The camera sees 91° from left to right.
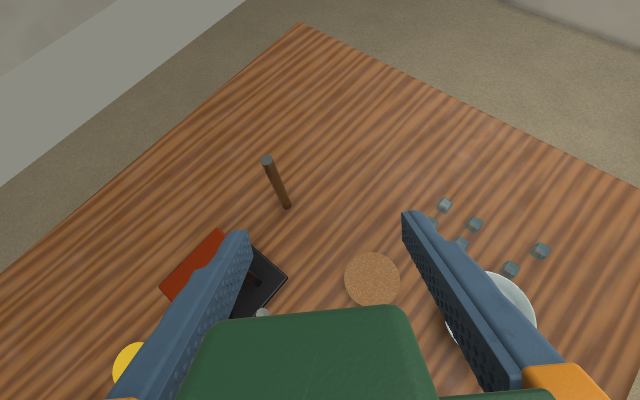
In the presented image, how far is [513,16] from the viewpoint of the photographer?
1.794 m

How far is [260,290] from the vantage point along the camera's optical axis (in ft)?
1.497

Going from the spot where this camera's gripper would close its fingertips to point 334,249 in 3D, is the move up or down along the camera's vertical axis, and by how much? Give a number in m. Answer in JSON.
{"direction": "down", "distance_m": 0.057}

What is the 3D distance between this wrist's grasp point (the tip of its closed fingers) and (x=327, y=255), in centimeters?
31.7

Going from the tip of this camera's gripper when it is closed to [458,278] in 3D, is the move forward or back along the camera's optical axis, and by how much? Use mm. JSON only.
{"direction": "back", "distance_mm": 65}

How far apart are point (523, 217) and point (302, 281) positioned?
1.143 ft

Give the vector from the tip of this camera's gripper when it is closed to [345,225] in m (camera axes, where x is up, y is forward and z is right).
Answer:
(-0.022, 0.328, 0.038)

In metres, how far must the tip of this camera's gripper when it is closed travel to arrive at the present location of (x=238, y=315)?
0.334

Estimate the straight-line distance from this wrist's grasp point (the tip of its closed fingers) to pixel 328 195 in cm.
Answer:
35.5

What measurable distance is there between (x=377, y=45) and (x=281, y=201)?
1623 millimetres

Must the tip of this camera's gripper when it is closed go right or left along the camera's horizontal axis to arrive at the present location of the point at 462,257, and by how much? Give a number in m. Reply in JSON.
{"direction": "right", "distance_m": 0.049}

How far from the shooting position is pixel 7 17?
1842 mm

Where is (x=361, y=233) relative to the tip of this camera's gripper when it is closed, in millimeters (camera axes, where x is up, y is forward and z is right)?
(-34, 320, 62)

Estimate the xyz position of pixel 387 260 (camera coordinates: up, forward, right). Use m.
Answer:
(-0.089, 0.462, 0.099)

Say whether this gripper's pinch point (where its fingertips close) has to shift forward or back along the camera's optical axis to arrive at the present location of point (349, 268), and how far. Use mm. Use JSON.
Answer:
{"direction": "forward", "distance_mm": 294}

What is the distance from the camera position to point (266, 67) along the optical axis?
0.662m

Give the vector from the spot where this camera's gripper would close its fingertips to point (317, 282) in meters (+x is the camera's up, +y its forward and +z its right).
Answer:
(-0.103, 0.294, -0.007)

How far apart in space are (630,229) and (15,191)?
228.0 cm

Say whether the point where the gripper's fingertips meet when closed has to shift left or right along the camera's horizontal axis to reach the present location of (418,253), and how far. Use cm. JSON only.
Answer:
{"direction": "right", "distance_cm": 4.0}

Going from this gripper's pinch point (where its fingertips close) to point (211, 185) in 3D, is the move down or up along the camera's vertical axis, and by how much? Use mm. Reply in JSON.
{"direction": "up", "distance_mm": 44}
